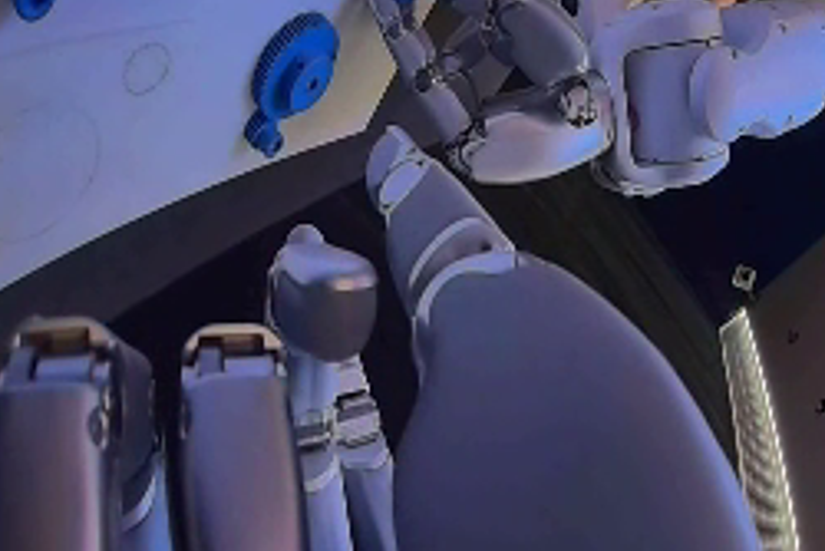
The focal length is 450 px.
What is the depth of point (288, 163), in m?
0.36
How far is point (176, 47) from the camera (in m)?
0.17
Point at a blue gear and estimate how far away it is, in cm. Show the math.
Pixel: (292, 70)
Endpoints: (256, 146), (322, 14)
Span in pixels = √((322 - 256)² + (146 - 14)²) = 148 px
Real span ≈ 7.8 cm
Distance from the camera = focal length · real span / span in pixels = 450 · 7.8 / 148 = 23.7 cm
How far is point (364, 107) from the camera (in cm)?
39.2
